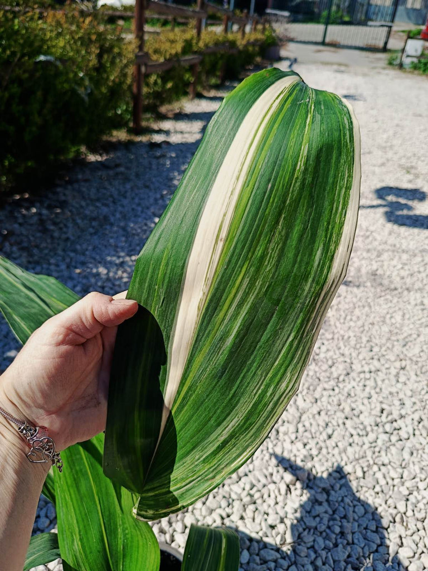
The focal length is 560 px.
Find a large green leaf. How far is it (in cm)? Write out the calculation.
Location: (234, 291)
Edge pixels: (145, 517), (310, 89)
Apparent size = √((310 - 145)² + (517 - 89)²) = 459 px
Physical size ≈ 34.0 cm
Depth = focal length · physical size / apparent size = 560 · 34.0 / 459 = 41.5 cm
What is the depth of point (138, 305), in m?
0.453
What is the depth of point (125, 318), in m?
0.454
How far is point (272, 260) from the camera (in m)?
0.399
